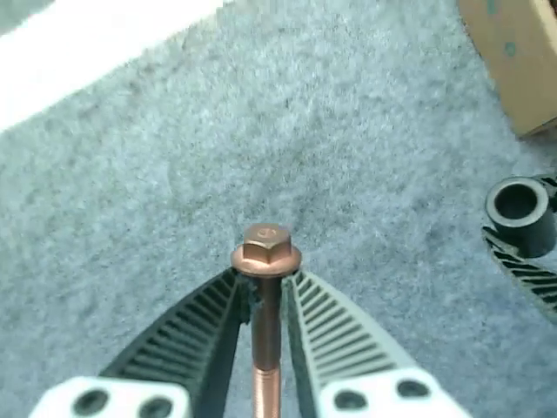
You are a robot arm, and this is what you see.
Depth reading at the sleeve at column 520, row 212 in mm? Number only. 131
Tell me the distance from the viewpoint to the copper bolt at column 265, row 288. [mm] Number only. 112
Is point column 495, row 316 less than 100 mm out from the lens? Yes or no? No
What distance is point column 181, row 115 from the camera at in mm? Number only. 223
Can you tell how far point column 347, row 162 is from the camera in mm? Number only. 210
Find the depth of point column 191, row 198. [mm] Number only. 218
